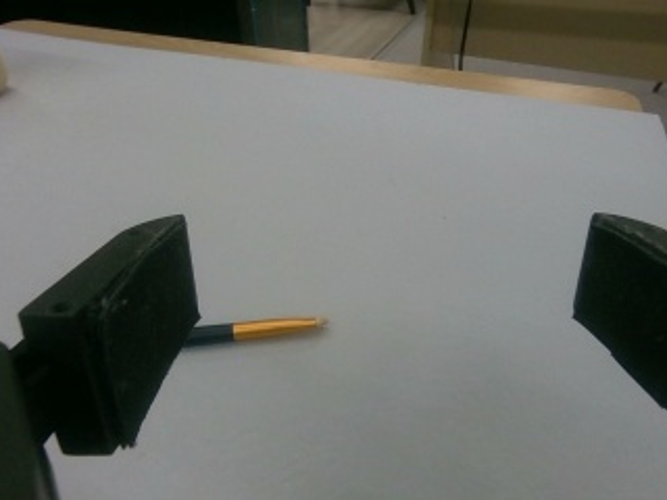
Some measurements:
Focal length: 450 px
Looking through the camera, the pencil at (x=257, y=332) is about 0.199 meters away.
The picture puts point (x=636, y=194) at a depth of 0.267 meters.
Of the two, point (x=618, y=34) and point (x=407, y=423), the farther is point (x=618, y=34).
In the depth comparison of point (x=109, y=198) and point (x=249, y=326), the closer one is point (x=249, y=326).
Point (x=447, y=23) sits 1.439 meters from the camera.
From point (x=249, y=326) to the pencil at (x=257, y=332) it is 0.005 meters.
